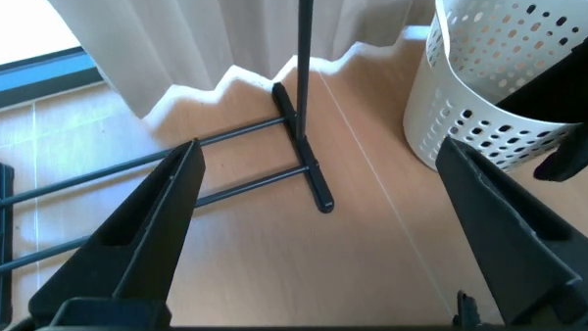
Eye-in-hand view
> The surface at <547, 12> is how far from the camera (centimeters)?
Around 71.9 centimeters
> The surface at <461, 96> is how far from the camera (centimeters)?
Around 58.6 centimeters
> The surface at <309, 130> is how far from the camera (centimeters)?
Around 92.0 centimeters
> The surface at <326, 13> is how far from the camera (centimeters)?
Around 84.5 centimeters
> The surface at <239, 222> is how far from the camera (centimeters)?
Around 79.8 centimeters
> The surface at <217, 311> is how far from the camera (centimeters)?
Around 70.8 centimeters
